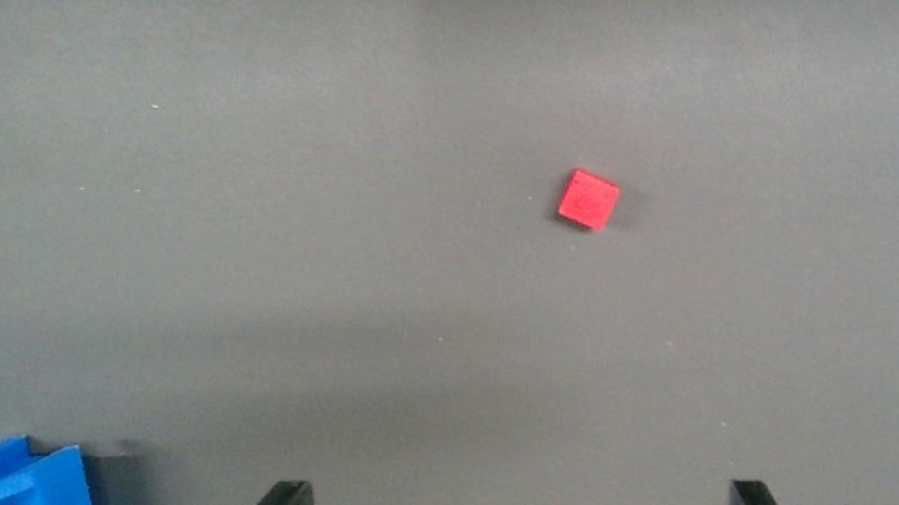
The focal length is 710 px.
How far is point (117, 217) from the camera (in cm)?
56.9
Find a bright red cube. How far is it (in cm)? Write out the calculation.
Position in the image: (591, 195)
Opposite edges: (566, 191), (611, 210)
Span in the image = √((611 - 566)² + (210 - 191)²) = 49 px
True span ≈ 3.8 cm
Distance from the camera = focal length × true span / span in the image = 710 × 3.8 / 49 = 55.1 cm
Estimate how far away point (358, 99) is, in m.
0.552
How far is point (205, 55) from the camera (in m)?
0.547
